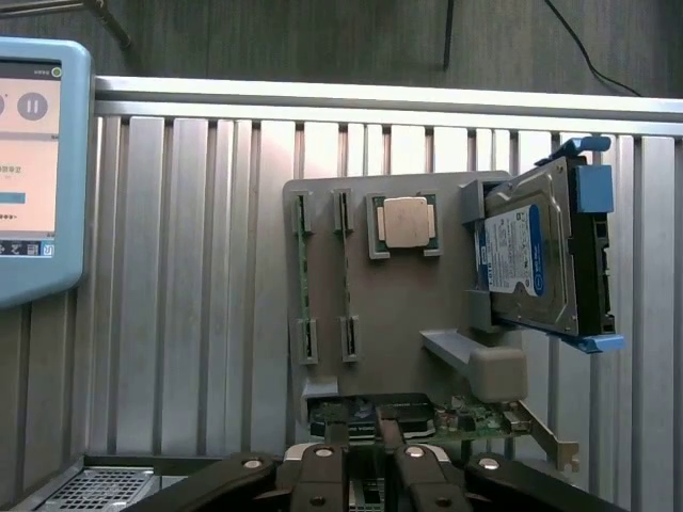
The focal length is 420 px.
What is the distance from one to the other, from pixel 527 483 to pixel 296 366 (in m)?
0.29

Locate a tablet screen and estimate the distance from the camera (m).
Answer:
[32,160], 0.347 m

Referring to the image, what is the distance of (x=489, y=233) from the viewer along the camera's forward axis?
338 millimetres

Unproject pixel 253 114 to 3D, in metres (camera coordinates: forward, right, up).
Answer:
(0.384, -0.080, 0.134)

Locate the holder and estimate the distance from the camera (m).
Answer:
(395,321), 0.373 m

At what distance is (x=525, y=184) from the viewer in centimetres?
27.5

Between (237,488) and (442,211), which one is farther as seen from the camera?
(442,211)

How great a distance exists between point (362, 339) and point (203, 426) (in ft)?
0.53

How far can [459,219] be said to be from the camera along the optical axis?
0.38 m

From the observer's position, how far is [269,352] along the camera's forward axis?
376 mm

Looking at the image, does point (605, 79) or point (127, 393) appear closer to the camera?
point (127, 393)

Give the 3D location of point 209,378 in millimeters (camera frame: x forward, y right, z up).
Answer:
(374, -117, -105)

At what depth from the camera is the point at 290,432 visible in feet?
1.23

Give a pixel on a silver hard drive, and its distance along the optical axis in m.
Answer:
(539,257), 0.263 m

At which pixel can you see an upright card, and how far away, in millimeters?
(470, 421), 305 millimeters

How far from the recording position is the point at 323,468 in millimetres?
98

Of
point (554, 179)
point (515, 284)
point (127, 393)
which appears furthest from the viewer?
point (127, 393)

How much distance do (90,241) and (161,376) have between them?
136 millimetres

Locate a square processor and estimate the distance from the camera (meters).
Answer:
(406, 224), 0.363 meters

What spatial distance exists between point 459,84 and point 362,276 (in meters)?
1.11

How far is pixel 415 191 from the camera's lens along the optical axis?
1.240 feet

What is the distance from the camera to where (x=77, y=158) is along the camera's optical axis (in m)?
0.35
